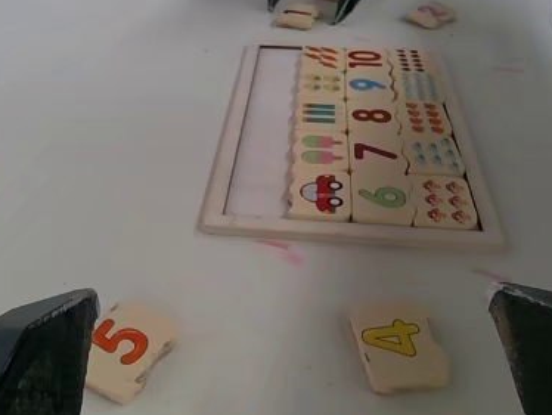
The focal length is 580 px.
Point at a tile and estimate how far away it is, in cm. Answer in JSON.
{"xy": [403, 358], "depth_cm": 20.1}
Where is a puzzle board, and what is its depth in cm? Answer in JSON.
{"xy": [347, 146], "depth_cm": 30.1}
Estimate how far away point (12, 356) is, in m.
0.07
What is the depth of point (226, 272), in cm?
24.1
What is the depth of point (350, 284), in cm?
23.6
